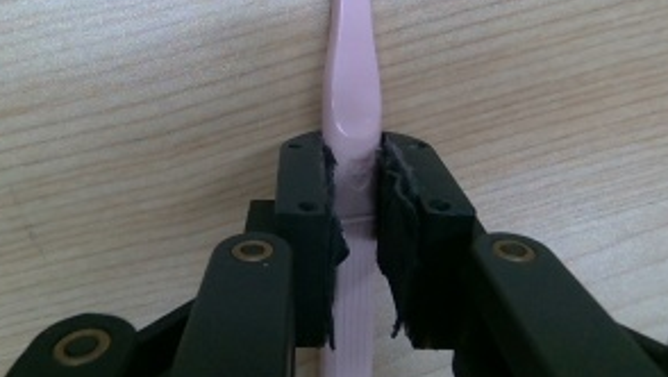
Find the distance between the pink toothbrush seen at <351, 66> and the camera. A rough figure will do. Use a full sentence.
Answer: The depth of the pink toothbrush seen at <351, 66> is 10 cm.
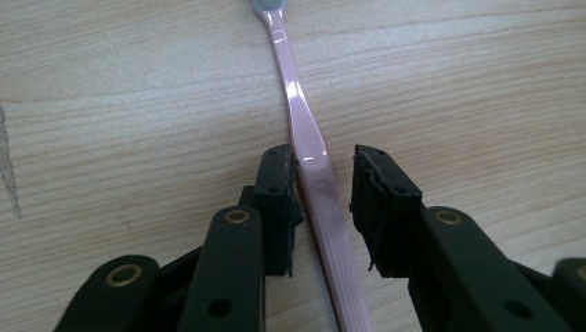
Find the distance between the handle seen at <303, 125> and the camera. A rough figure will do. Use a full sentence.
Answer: The depth of the handle seen at <303, 125> is 11 cm.
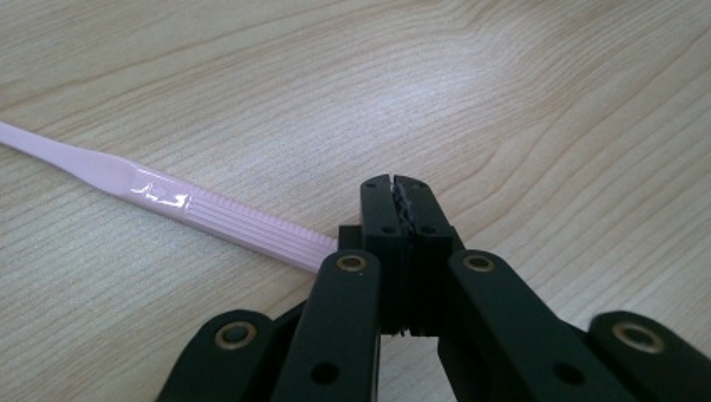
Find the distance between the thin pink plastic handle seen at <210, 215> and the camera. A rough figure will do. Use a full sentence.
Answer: The depth of the thin pink plastic handle seen at <210, 215> is 12 cm.
